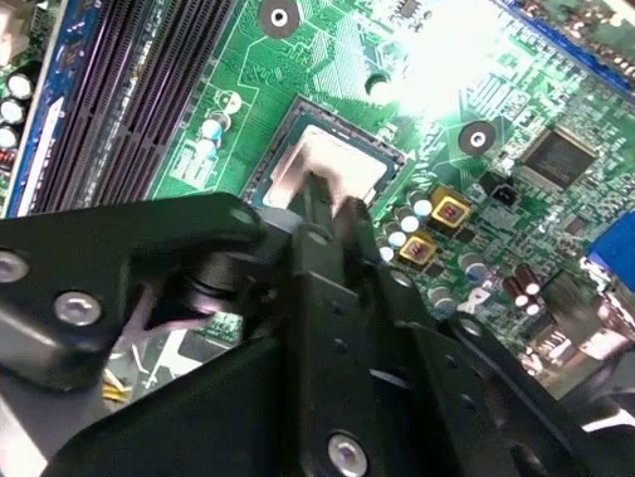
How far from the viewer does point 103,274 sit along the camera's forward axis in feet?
0.244

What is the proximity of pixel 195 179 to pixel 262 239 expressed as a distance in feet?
0.229

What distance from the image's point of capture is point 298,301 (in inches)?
3.59

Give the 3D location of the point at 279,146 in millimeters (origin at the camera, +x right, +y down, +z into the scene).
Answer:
(-13, -30, 164)

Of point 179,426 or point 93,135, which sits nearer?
point 179,426

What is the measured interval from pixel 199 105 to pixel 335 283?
8.7 cm

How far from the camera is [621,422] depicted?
162 mm

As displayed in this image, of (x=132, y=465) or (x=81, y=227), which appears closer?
(x=132, y=465)

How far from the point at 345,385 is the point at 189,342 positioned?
137 millimetres

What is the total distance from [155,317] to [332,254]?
4.2cm

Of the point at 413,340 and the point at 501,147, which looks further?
the point at 501,147

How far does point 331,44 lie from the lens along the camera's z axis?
0.492 ft

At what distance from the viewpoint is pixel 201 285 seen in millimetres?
107

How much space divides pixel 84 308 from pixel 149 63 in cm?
10.2

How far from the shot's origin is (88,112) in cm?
15.0

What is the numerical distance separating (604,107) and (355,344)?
5.21 inches

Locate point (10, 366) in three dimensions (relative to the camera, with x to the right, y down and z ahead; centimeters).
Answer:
(-4.0, 1.7, 6.3)

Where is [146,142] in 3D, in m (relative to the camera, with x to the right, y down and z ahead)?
(-0.055, -0.031, 0.158)

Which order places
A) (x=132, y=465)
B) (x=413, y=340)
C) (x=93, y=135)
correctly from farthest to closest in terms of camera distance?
(x=93, y=135)
(x=413, y=340)
(x=132, y=465)

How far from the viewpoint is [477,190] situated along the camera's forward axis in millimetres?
181

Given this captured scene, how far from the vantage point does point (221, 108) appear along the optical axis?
159mm

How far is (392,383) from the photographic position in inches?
3.63

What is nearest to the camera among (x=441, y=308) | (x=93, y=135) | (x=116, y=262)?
(x=116, y=262)
